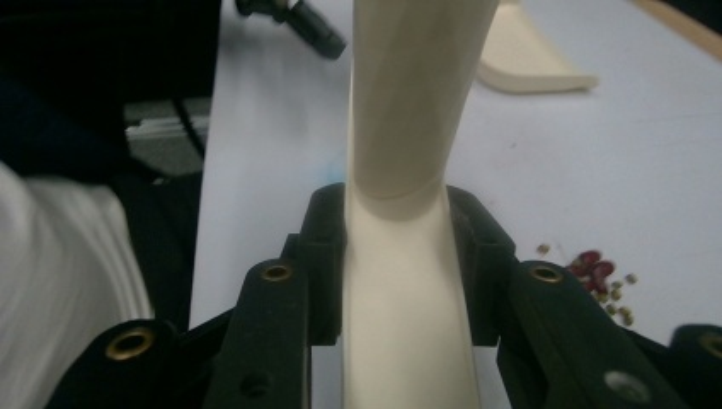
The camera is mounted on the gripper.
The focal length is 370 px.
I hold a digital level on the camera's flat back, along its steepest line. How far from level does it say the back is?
About 40 deg
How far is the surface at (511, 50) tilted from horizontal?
About 0 deg
